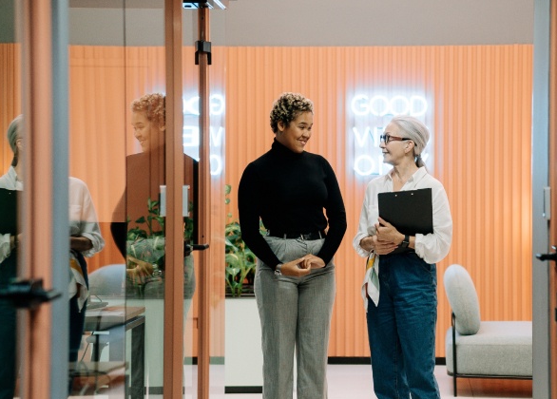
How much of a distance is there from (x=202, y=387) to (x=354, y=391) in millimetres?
2548

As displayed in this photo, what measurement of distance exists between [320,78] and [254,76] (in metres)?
0.54

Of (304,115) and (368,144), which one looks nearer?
(304,115)

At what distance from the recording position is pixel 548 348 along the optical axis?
399cm

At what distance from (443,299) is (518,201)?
98 centimetres

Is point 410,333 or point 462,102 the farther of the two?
point 462,102

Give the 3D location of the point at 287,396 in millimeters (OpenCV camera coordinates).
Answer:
(45, 962, 5139)

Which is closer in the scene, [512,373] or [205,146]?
[205,146]

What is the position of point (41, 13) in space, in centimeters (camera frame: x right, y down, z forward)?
(-56, -44, 253)

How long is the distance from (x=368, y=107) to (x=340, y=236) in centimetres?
342

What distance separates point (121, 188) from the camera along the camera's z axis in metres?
3.31

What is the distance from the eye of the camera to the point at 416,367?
16.2 ft

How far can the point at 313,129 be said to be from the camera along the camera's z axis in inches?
333

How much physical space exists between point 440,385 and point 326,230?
2.23m

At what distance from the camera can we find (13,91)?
2405mm

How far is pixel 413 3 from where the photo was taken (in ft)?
28.9

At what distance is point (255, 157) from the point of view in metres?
8.50

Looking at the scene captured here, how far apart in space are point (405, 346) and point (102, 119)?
7.74ft

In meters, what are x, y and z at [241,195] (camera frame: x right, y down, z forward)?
(-0.18, -0.02, 5.14)

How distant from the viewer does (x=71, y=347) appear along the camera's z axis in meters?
2.86

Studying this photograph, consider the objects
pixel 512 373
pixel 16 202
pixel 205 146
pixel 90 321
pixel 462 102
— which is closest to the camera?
pixel 16 202

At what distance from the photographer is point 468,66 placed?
832 centimetres

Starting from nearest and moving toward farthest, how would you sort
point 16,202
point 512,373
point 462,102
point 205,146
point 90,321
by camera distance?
point 16,202
point 90,321
point 205,146
point 512,373
point 462,102
